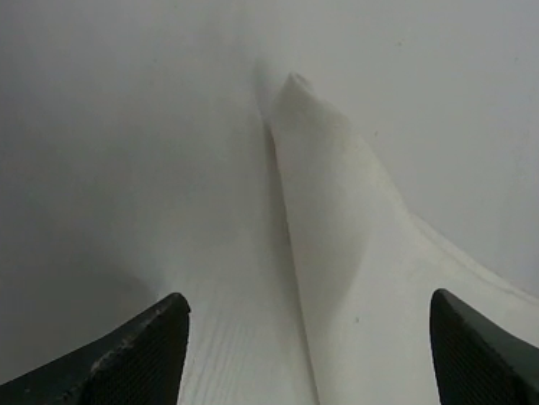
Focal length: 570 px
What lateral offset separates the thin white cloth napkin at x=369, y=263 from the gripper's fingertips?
Roughly 0.026m right.
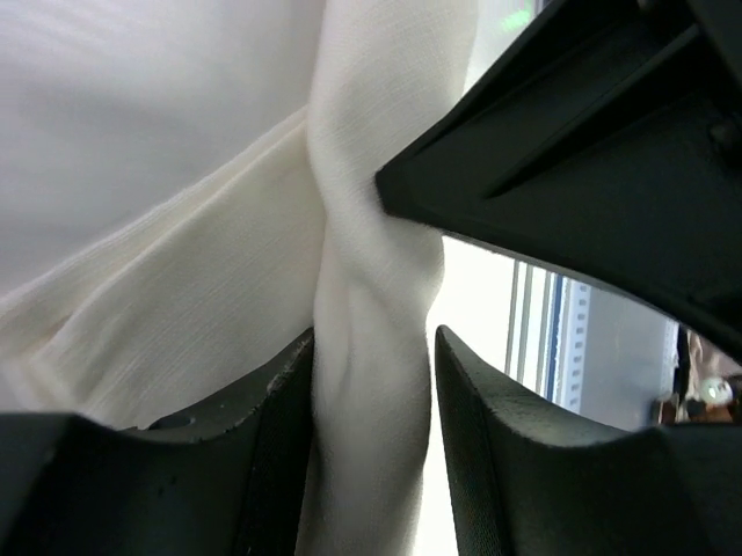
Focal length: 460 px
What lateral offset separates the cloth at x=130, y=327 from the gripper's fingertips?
Roughly 0.058m left.
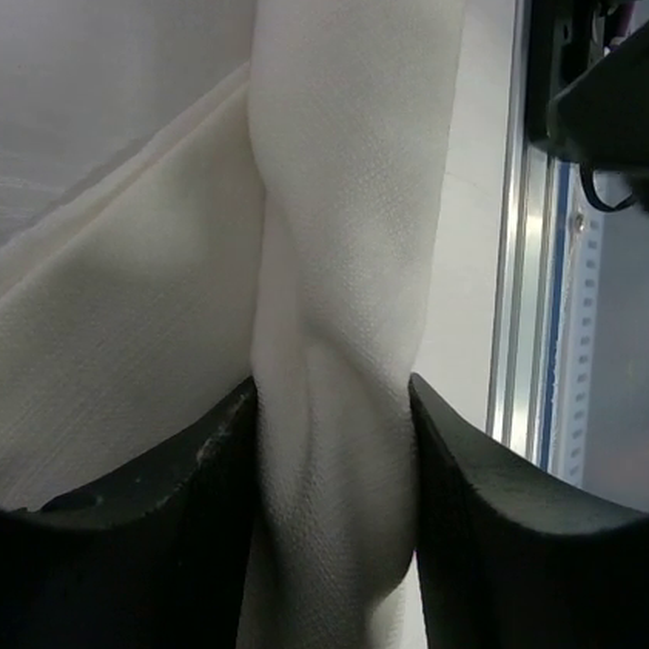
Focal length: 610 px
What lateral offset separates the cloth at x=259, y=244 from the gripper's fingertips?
Roughly 0.016m left.
